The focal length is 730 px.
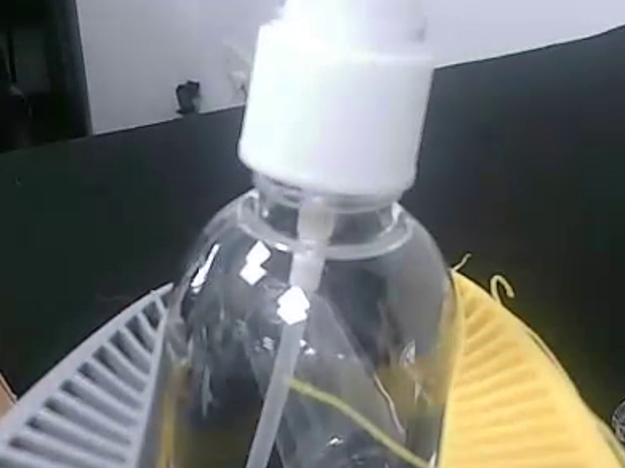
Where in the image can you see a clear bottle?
(326,361)

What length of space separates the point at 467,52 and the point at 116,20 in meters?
0.901

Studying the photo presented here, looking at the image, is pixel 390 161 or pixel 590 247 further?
pixel 590 247

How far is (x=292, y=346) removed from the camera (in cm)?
9.8

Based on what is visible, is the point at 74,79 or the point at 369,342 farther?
the point at 74,79

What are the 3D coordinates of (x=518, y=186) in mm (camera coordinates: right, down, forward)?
(137, -32, 487)

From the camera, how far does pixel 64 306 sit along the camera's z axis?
360mm

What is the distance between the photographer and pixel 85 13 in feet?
4.991

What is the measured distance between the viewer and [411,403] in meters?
0.103

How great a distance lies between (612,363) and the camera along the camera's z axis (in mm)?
340

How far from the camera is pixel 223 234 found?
0.362 feet

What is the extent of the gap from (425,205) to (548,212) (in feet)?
0.250

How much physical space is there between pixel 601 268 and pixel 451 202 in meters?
0.099

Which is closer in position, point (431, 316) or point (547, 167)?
point (431, 316)

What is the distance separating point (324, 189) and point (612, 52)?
0.727 meters

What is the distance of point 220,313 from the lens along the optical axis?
104mm

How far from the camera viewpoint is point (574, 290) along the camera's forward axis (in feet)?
1.270

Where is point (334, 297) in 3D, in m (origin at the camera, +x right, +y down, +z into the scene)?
(0.003, 0.009, 0.099)
